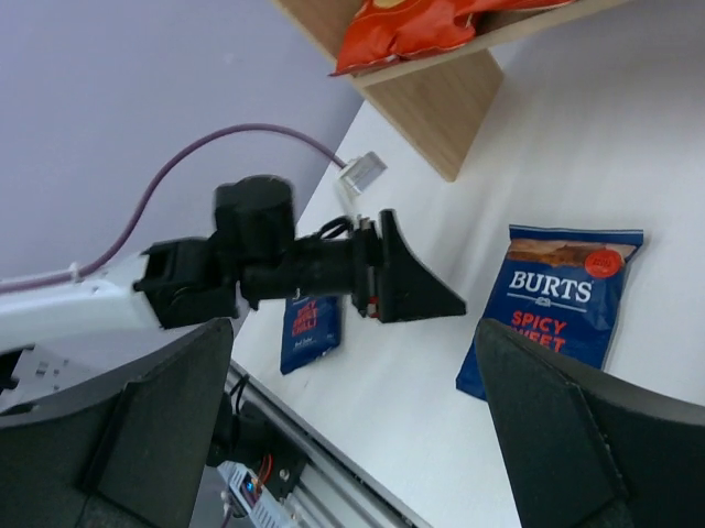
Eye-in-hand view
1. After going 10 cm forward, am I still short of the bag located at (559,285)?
Yes.
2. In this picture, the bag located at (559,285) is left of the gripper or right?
right
